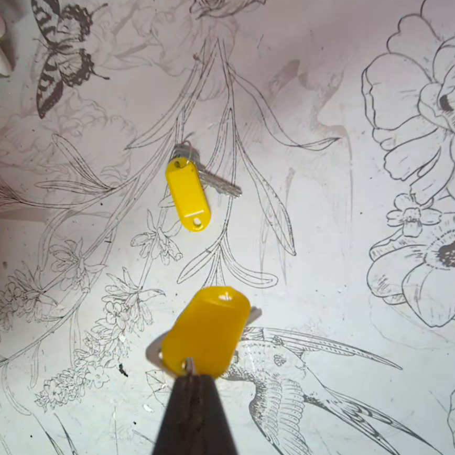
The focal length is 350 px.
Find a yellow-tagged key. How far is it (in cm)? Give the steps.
Pixel: (182, 172)
Endpoints: (176, 156), (199, 230)
Apparent size = sqrt((199 - 176)^2 + (230 - 156)^2) = 77 px
True size ≈ 4.9 cm
Depth = focal length * true size / apparent size = 350 * 4.9 / 77 = 22.3 cm
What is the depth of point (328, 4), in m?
0.199
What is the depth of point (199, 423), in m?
0.076
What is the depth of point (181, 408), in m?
0.080
